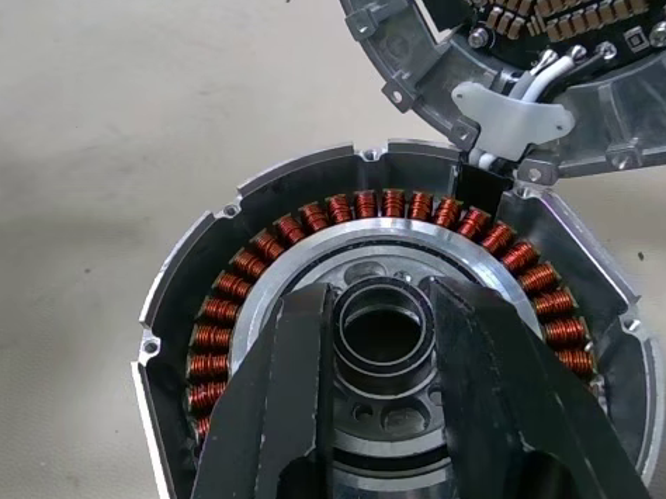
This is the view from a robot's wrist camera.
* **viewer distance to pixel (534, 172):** 11.1 cm
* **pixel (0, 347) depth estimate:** 13.9 cm
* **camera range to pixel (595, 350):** 10.7 cm
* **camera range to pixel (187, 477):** 9.4 cm
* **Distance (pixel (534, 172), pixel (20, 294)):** 13.3 cm
